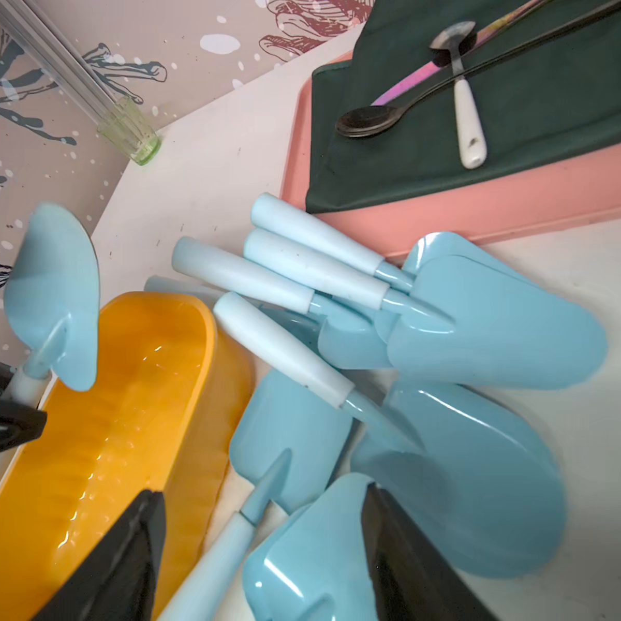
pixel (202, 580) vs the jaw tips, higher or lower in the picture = lower
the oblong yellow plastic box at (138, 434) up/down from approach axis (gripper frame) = 140 millimetres down
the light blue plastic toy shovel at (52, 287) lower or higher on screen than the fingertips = higher
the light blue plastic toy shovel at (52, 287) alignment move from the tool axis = 114 millimetres to the left, 12 millimetres up
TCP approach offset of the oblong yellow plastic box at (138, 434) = 161 millimetres
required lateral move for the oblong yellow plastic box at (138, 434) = left
